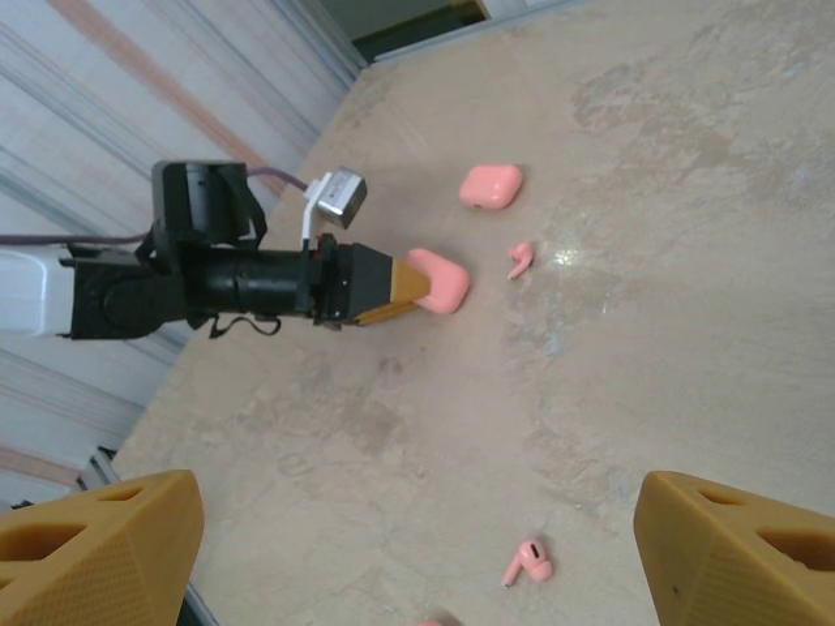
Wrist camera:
Compared with the fingertips, the pink case at (491, 185) sits off to the side by 2.5 inches right.
The fingertips would draw level with the pink case at (491, 185) after a forward move of 15.6 inches.
Ignoring sideways offset, the earbud at (523, 251) is ahead of the fingertips along the gripper's pointing direction by 12.6 inches.
The arm's lateral step to align the jaws with the earbud at (523, 251) is 3.3 inches right.
